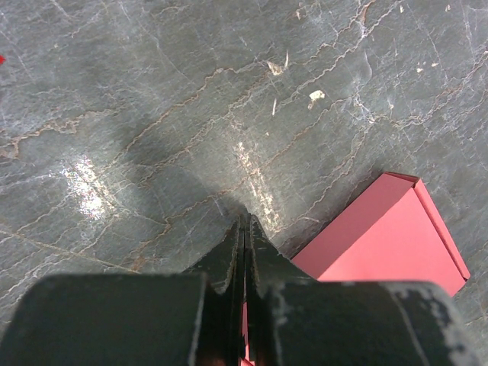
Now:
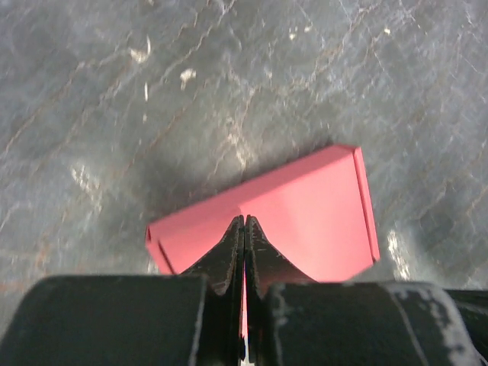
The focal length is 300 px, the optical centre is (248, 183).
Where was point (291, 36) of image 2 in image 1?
[418, 69]
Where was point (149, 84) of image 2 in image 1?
[278, 99]
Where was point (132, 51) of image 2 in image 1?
[269, 63]
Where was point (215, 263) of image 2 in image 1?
on the gripper
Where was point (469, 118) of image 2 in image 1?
out of view
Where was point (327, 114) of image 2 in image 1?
[435, 153]
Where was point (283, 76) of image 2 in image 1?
[403, 109]
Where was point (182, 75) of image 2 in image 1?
[311, 95]
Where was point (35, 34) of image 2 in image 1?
[183, 33]
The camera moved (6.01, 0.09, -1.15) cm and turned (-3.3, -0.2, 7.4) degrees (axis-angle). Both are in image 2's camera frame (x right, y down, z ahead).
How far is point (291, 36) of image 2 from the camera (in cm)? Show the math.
Same point in image 1: (418, 69)
Lens distortion: small
Corrected for the turn = (418, 69) rotated by (3.3, 0.2, -7.4) degrees = (406, 27)
Disparity in x = 406 - 291 = 115 px
Pixels from centre = 406 - 248 = 158 px
Depth = (focal length * move right - pixels from centre * move ahead) / disparity = (300 * 6.01 - 158 * (-1.15)) / 115 = (1803 - (-181.7)) / 115 = 1984.7 / 115 = 17.3 cm
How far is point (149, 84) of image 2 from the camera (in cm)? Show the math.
Same point in image 1: (278, 99)
Lens distortion: small
Corrected for the turn = (278, 99) rotated by (3.3, 0.2, -7.4) degrees = (267, 77)
Disparity in x = 267 - 149 = 118 px
Pixels from centre = 267 - 248 = 19 px
Depth = (focal length * move right - pixels from centre * move ahead) / disparity = (300 * 6.01 - 19 * (-1.15)) / 118 = (1803 - (-21.85)) / 118 = 1824.85 / 118 = 15.5 cm
